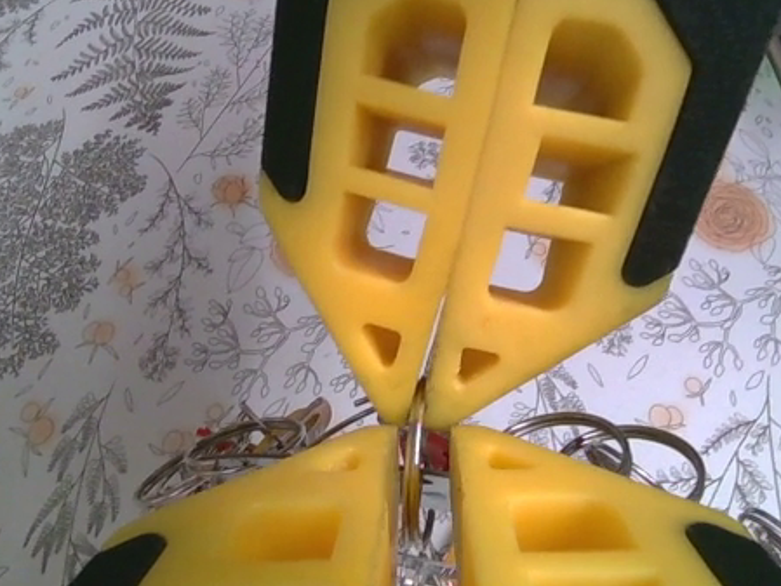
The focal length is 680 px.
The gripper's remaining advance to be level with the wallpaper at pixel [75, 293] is 20.7 cm.
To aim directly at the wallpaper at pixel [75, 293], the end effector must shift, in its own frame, down.
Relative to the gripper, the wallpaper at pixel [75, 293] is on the left.
